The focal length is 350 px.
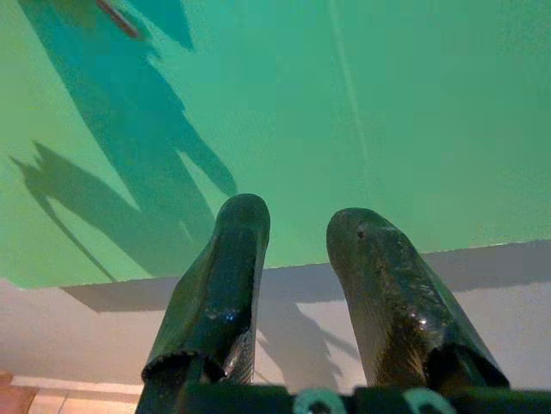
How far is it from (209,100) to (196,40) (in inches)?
1.17

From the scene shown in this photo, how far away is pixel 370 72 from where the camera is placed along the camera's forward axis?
0.525ft

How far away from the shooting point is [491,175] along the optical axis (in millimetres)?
185

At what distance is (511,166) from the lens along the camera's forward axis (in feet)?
0.588

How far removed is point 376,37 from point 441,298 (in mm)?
125

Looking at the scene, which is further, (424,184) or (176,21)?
(424,184)

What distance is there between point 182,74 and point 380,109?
10.0cm

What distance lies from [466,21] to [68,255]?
32.8cm

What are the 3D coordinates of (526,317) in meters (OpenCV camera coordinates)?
(0.208, 0.095, 0.288)

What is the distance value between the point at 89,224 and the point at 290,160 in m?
0.172

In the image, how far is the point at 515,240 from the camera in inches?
8.32

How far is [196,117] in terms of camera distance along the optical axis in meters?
0.189

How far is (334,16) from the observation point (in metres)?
0.147

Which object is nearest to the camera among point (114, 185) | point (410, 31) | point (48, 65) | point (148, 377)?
point (148, 377)

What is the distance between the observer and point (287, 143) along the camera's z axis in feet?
0.634

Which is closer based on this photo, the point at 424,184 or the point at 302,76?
the point at 302,76

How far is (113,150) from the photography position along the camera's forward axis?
212mm

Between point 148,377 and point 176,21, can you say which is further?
point 176,21

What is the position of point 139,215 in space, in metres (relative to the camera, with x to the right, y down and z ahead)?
(-0.098, 0.009, 0.250)

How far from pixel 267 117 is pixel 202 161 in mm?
50

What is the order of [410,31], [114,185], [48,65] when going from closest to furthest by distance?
[410,31] → [48,65] → [114,185]

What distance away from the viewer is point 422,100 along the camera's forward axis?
16.4cm

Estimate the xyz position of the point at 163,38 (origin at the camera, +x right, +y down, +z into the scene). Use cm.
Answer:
(-5.2, -7.7, 16.2)
